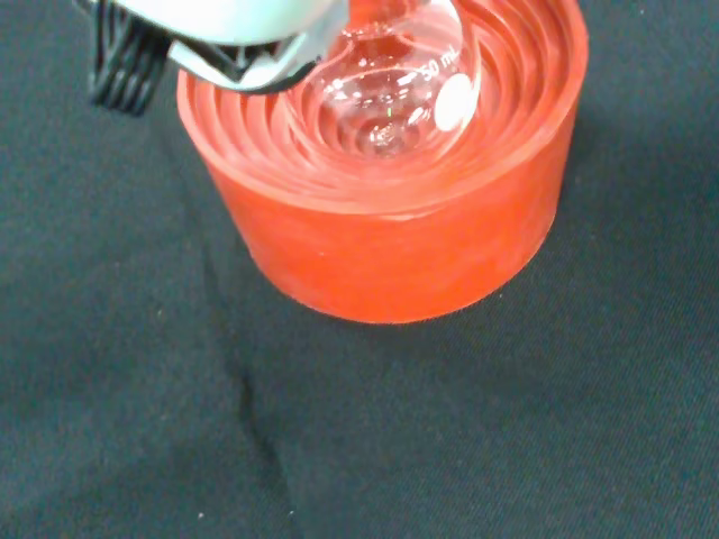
[request] Give an estimate of the distance between the red ribbed stand near (394, 226) and pixel (143, 509). Give it in m.
[reply] Approximately 0.089 m.
[request] Estimate the camera's range to pixel (71, 468). Give it in m.
[reply] I'd estimate 0.168 m.
[request] What's the distance to the red ribbed stand near (394, 226) from the camera position in m?
[reply] Somewhere near 0.140 m.
[request] So which is further, pixel (599, 465) or pixel (176, 133)?
[reply] Looks like pixel (176, 133).
[request] Can you tell how far pixel (637, 393) is from the camera in m?
[reply] Looks like 0.161 m.
[request] What is the depth value of pixel (533, 160) in m?
[reply] 0.143 m.
[request] whether pixel (143, 509) is farther from the viewer than pixel (32, 69)
Write 1 for yes and 0 for no.
[reply] 0
